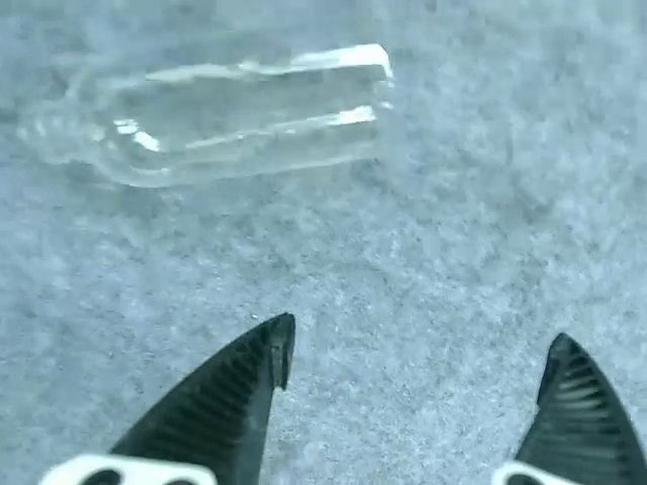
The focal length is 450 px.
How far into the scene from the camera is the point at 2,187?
0.160 meters

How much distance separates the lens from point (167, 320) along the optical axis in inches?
6.97

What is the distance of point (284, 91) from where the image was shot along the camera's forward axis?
0.521 feet

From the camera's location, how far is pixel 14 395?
18.0cm

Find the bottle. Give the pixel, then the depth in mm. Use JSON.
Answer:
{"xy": [234, 112], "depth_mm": 160}

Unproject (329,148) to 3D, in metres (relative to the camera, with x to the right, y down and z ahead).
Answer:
(-0.002, -0.034, 0.164)

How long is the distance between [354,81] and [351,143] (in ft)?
0.070

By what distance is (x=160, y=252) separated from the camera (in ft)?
0.559

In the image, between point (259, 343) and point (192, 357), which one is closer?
point (259, 343)

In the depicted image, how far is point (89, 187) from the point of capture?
16.3 cm

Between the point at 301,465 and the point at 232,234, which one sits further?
the point at 301,465

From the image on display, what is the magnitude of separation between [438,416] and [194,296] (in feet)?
0.373

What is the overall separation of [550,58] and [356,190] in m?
0.083

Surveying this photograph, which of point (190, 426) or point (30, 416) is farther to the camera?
point (30, 416)

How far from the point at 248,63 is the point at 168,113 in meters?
0.033

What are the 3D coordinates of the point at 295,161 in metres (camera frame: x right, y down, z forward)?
(-0.014, -0.030, 0.165)

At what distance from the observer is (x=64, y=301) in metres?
0.172

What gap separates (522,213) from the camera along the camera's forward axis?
0.574 feet
